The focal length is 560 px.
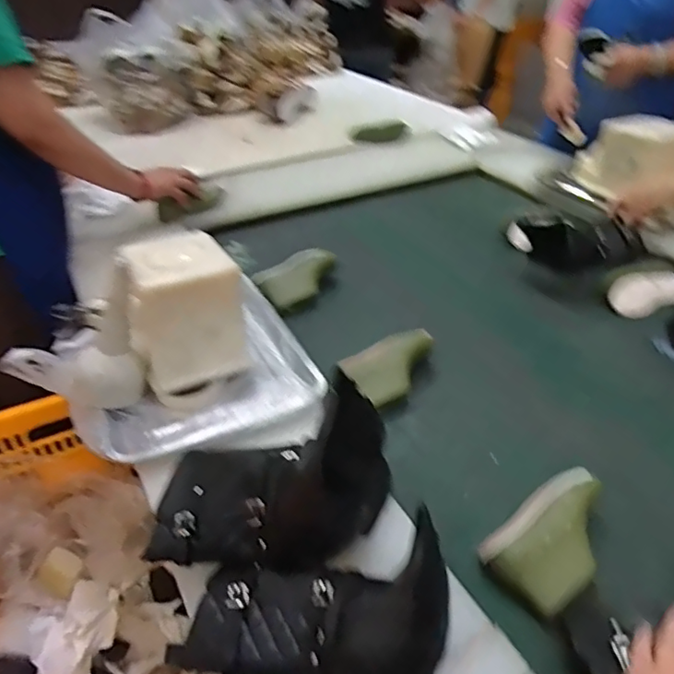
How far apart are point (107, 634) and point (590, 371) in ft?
2.869

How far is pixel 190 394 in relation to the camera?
0.767m

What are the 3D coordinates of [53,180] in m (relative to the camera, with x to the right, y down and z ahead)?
(-0.528, -0.292, 1.051)

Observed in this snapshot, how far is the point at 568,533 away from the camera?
0.611 meters

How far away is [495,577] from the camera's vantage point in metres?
0.616

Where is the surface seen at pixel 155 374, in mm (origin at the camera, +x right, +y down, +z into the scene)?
(-236, 49, 735)

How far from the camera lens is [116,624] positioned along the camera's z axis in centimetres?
87.5

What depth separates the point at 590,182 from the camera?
136.4cm

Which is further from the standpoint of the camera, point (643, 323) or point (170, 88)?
point (170, 88)

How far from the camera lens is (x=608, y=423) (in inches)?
35.14

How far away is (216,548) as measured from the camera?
21.43 inches

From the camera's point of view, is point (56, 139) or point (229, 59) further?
point (229, 59)

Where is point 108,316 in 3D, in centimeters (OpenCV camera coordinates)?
(-31.2, -2.8, 77.0)

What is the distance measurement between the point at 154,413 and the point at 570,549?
0.535 meters

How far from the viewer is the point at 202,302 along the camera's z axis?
72.3 centimetres

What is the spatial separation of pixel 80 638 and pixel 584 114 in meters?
1.596

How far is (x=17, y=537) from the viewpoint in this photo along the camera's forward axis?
934 mm

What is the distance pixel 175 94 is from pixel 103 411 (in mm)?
1412

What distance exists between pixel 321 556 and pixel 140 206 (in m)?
0.953

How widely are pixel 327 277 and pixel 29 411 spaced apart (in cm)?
56.9

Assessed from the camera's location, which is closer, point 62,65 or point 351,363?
point 351,363

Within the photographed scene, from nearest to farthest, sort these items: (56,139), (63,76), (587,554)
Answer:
(587,554)
(56,139)
(63,76)

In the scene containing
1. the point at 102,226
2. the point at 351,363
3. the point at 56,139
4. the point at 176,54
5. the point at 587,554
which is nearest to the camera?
the point at 587,554
